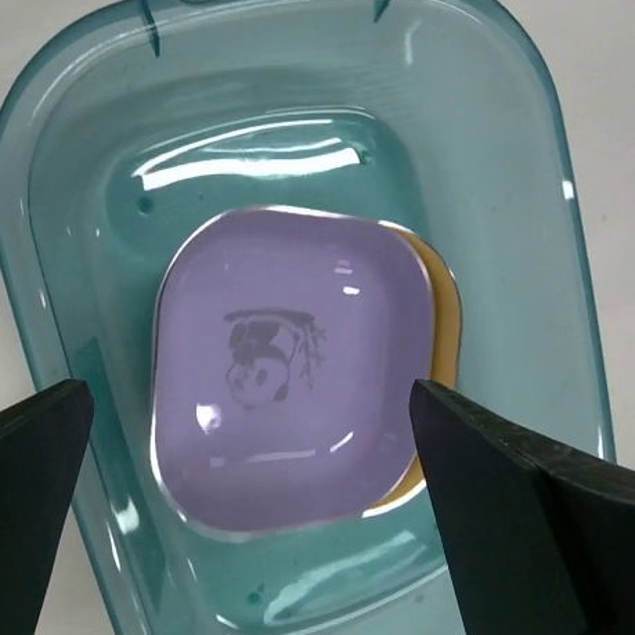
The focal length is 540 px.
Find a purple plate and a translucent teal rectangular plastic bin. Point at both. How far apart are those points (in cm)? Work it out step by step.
Purple plate: pixel (295, 325), depth ≈ 27.6 cm
Translucent teal rectangular plastic bin: pixel (165, 114), depth ≈ 26.4 cm
Offset across the image ≈ 12.2 cm
Depth offset = 27.6 − 26.4 = 1.2 cm
Distance = √(offset across the image² + depth offset²) = √(12.2² + 1.2²) = 12.3 cm
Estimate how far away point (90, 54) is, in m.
0.20
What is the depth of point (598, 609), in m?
0.07
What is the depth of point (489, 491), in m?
0.10
